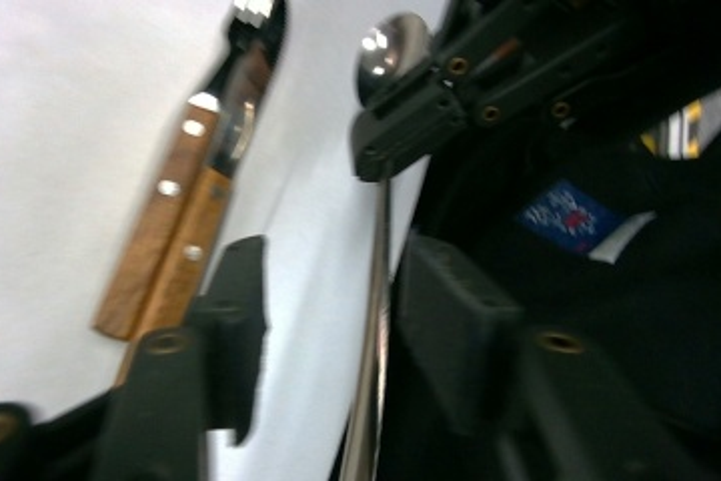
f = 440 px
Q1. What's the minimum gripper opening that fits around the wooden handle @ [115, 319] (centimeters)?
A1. Around 1.5 cm

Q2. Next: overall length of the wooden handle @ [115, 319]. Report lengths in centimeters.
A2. Around 9.7 cm

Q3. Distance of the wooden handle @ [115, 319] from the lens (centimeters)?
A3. Around 16.3 cm

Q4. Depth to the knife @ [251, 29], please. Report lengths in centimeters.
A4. Around 21.1 cm

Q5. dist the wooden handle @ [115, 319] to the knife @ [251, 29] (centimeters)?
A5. Around 14.8 cm

